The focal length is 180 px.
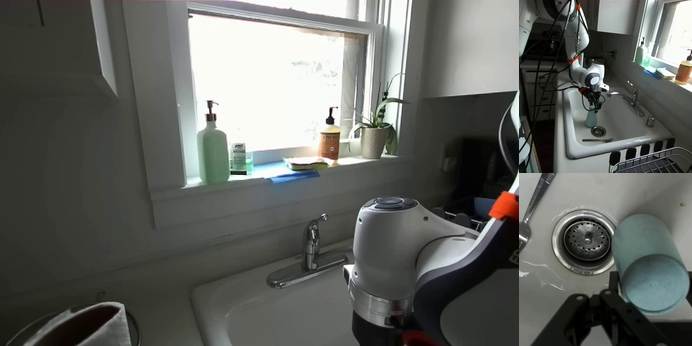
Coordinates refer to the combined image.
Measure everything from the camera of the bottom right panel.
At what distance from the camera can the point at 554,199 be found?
11.25 inches

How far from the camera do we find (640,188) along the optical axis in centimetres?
27.5

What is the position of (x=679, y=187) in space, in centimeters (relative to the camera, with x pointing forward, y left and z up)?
(27.0, -11.6, 11.2)

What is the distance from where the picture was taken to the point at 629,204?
0.942 ft

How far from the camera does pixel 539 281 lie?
35.1 cm

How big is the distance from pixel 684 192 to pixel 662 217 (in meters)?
0.049

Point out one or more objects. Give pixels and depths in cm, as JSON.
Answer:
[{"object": "steel sink strainer", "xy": [587, 241], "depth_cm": 32.7}]

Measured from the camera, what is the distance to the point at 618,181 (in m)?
0.272

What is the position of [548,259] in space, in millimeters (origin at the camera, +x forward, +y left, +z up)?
(332, 103, 1)

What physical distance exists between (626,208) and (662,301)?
0.574 ft

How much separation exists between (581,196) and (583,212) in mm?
26

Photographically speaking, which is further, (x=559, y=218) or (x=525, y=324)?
(x=525, y=324)

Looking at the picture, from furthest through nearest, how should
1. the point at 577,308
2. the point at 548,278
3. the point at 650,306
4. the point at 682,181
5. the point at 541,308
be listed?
the point at 541,308 > the point at 548,278 > the point at 682,181 > the point at 650,306 > the point at 577,308

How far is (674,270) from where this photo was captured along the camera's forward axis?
0.163m

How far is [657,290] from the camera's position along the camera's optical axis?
17.1 cm

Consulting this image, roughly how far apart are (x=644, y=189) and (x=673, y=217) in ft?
0.222

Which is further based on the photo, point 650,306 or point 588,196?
point 588,196

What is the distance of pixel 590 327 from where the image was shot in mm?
120
